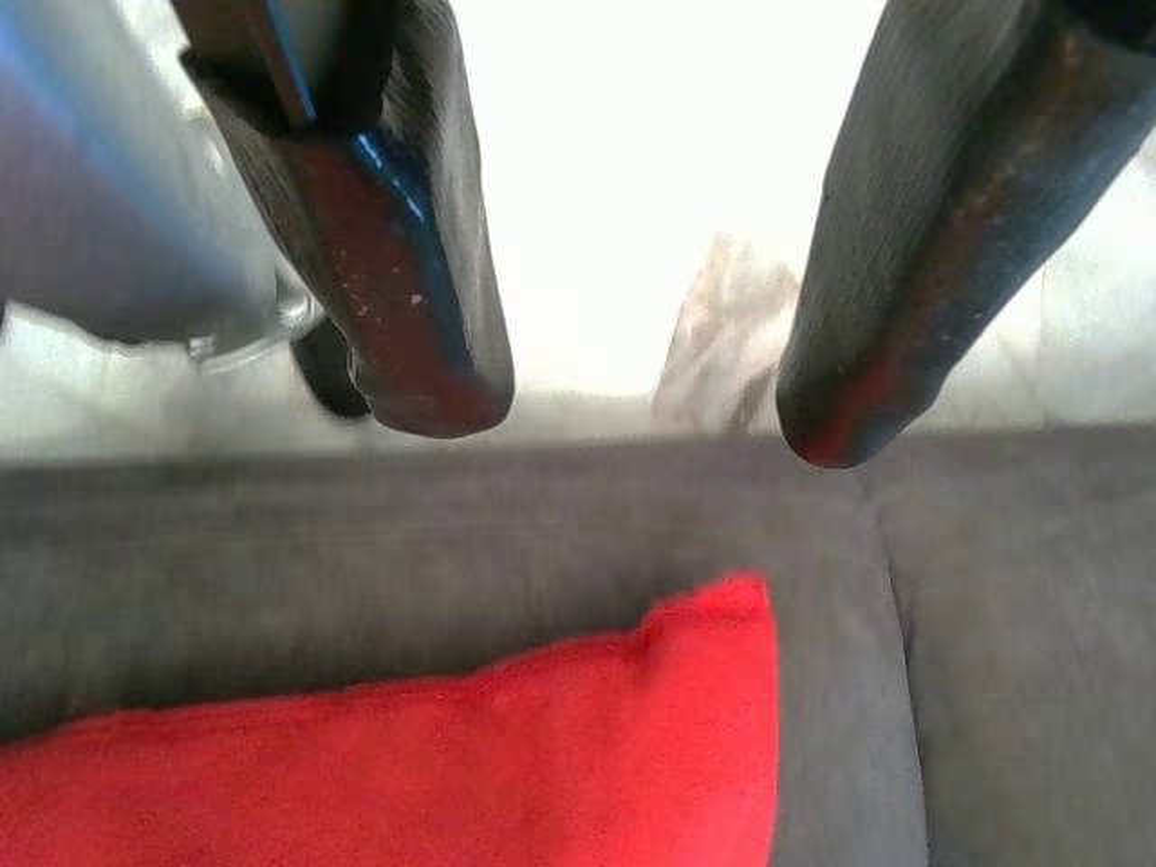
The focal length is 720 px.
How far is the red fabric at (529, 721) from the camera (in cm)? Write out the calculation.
Physical size ~ 20.9 cm
Endpoints: (93, 721), (777, 721)
Size in pixels = 777 - 93 = 684 px
Depth = focal length * physical size / size in pixels = 720 * 20.9 / 684 = 22.0 cm
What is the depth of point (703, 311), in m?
0.69
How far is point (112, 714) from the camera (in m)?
0.22
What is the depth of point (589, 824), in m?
0.18
